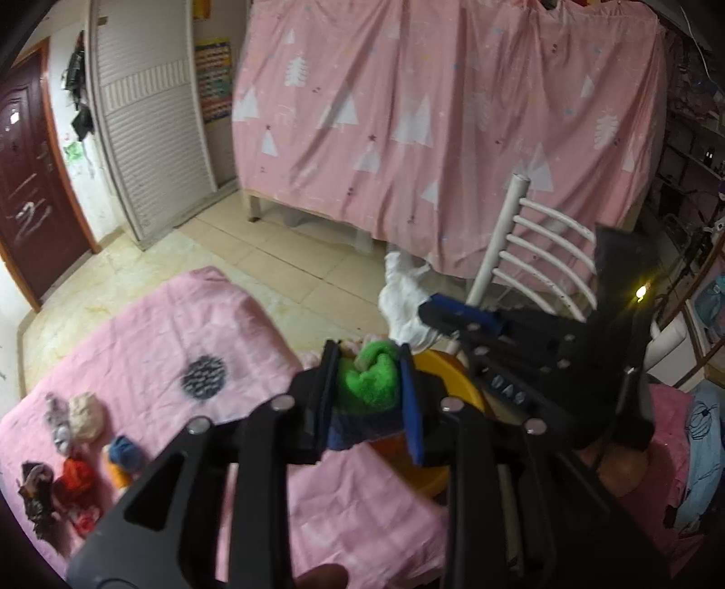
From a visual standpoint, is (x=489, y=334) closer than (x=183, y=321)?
Yes

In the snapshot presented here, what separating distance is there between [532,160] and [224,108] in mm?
2108

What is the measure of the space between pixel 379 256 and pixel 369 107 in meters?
0.778

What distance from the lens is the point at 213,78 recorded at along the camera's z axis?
4.577 ft

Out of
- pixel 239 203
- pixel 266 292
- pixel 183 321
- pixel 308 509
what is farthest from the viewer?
pixel 239 203

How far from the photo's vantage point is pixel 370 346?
0.110m

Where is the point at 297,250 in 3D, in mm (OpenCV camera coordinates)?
(-388, -201, 1539)

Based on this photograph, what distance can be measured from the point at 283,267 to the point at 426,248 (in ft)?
2.469

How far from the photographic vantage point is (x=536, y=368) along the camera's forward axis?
12.6cm

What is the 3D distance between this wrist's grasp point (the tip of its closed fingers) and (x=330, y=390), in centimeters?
4.4

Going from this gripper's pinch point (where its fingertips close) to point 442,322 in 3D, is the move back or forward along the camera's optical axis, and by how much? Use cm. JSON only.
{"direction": "forward", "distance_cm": 5.6}

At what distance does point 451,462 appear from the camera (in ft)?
0.198

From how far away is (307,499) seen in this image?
15.9 cm

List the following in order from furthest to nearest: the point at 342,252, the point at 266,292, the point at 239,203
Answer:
the point at 239,203 > the point at 342,252 > the point at 266,292

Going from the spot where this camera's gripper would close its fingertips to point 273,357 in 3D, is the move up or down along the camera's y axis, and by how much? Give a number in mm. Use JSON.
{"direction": "down", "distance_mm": 33}

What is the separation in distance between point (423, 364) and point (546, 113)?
3.253 feet

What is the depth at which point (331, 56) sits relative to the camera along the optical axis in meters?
0.918

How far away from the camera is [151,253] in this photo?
4.943ft

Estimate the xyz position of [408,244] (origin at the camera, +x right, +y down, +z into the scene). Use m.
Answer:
(0.179, -0.179, 1.188)

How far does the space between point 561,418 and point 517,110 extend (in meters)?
1.104

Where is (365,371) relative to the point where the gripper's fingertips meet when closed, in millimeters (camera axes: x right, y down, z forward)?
(0, -3, -29)

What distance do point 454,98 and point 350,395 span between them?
106.3 cm

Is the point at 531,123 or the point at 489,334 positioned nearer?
the point at 489,334

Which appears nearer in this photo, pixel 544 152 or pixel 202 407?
pixel 202 407

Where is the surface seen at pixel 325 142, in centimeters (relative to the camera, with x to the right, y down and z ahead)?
(-19.0, -66.3, 115.9)

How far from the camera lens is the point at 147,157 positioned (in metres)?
1.263

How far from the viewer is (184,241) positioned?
1.593 metres
